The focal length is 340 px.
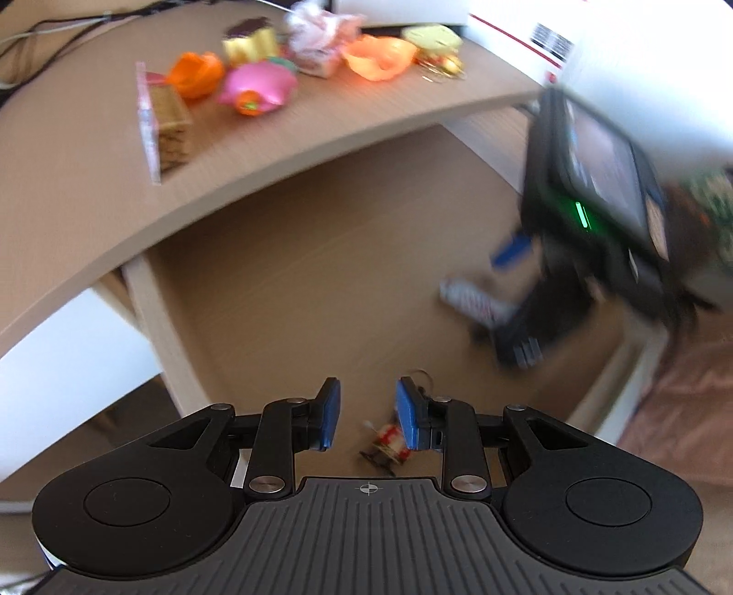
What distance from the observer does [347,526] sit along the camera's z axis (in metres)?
0.050

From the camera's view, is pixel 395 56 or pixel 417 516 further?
pixel 395 56

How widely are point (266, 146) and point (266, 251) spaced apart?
113 millimetres

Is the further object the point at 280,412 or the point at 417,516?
the point at 280,412

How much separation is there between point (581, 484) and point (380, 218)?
1.028 ft

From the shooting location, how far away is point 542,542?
4.2 centimetres

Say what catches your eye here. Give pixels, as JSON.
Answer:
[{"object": "wooden desktop", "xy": [92, 183]}]

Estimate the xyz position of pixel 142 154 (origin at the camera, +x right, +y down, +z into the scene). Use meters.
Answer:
(-0.176, -0.114, 0.194)

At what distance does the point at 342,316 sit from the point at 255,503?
0.768 feet

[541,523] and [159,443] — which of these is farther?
[159,443]

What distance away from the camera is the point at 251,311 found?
0.274 m

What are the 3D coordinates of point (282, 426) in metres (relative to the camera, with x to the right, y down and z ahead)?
(-0.024, 0.032, 0.083)

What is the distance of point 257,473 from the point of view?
6.3cm

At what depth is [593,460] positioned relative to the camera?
60mm

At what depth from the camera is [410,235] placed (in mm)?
336

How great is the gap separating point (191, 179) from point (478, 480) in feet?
0.731

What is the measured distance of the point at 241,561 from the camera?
3.9 centimetres

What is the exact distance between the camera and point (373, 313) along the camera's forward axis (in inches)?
11.50
